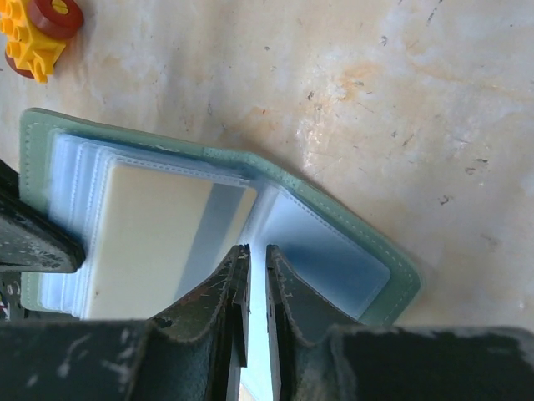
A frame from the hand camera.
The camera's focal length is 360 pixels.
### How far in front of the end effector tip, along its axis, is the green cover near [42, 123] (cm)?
2.0 centimeters

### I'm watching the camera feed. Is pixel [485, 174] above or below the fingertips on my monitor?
Above

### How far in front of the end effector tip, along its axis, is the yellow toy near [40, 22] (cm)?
13.3 centimeters

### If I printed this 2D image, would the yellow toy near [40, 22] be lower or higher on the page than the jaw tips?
Higher

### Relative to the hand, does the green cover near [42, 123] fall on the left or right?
Left

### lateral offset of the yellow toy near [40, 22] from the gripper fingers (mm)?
Left 127 millimeters

